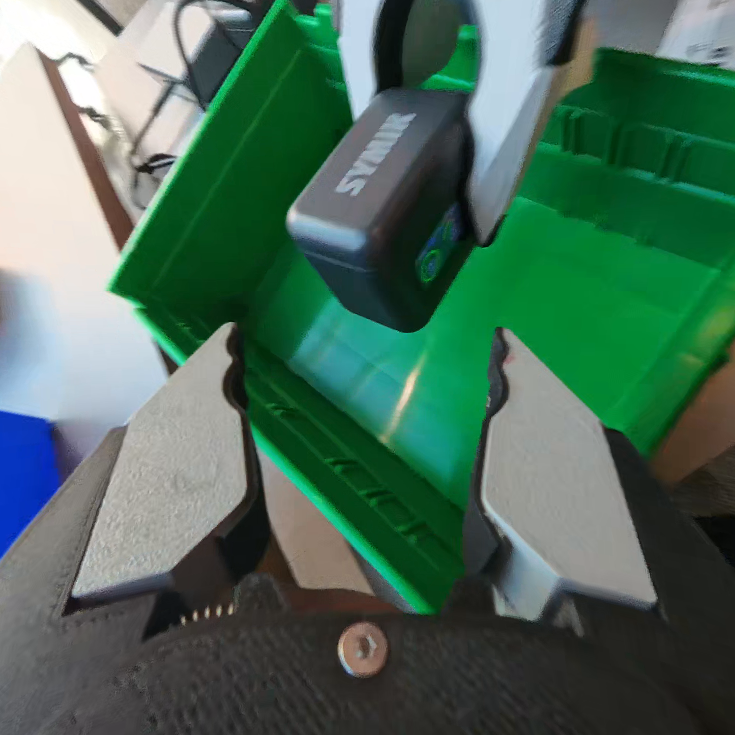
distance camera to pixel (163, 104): 0.43 m.
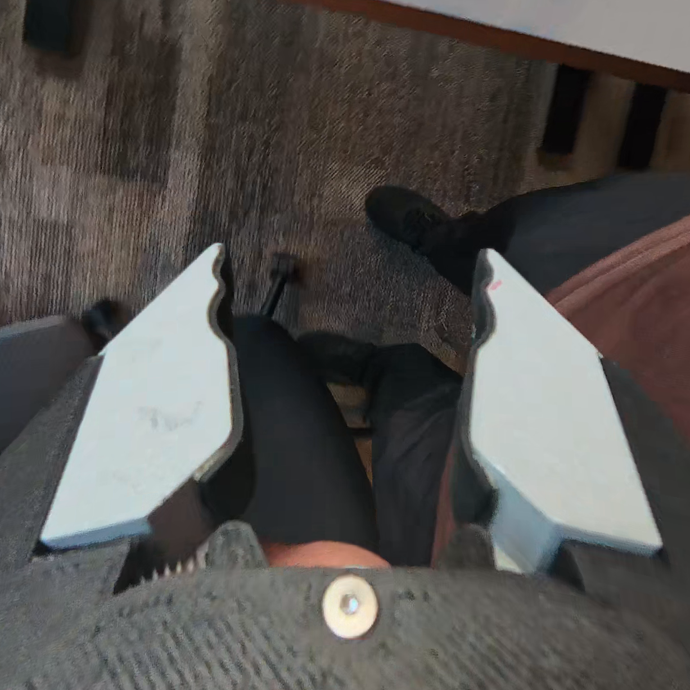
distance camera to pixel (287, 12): 0.84 m.
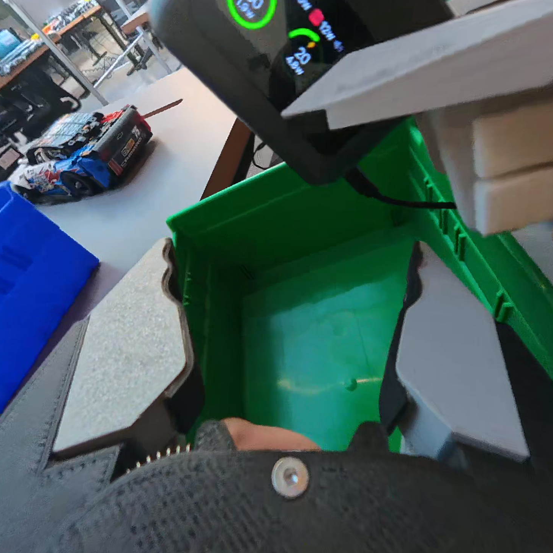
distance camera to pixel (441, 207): 0.15 m.
